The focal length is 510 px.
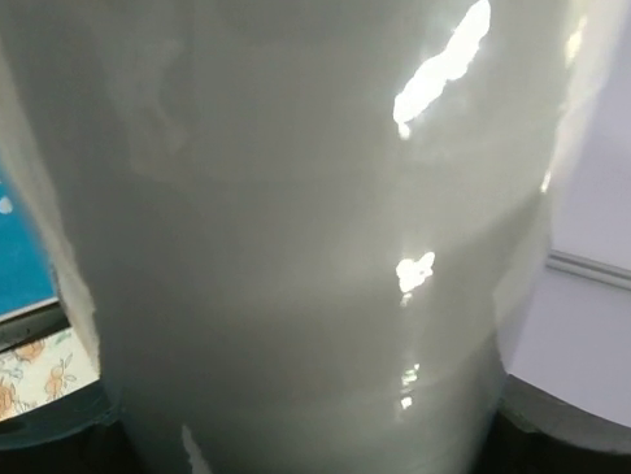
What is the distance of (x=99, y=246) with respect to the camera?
2.20 inches

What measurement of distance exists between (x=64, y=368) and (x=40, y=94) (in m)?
0.345

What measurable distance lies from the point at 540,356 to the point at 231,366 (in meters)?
0.921

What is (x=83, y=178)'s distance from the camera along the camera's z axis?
0.052 metres

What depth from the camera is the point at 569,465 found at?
58mm

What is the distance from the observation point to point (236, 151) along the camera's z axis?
47 millimetres

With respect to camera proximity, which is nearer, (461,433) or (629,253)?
(461,433)

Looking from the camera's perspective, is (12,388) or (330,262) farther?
(12,388)

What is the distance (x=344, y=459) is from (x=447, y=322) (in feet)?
0.074

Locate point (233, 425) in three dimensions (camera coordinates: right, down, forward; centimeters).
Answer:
(-1.0, 2.4, 6.3)

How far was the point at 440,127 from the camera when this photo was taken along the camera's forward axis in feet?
0.163

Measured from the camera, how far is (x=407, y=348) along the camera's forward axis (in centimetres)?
6.0

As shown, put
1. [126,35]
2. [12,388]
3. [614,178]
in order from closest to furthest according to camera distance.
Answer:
[126,35] → [12,388] → [614,178]

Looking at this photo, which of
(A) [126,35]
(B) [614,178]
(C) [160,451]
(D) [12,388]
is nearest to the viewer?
(A) [126,35]

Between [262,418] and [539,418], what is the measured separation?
0.045 meters

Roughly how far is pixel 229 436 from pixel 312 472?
0.012 metres

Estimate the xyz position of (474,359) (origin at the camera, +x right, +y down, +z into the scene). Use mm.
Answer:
(22, 17, 69)

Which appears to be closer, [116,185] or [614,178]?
[116,185]

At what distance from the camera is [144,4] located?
4.3cm

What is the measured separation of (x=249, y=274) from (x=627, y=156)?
77.6cm

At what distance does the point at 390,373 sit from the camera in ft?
0.198

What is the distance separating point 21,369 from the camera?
315mm

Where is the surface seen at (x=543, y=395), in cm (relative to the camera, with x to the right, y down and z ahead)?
(4.1, 2.9, 8.9)
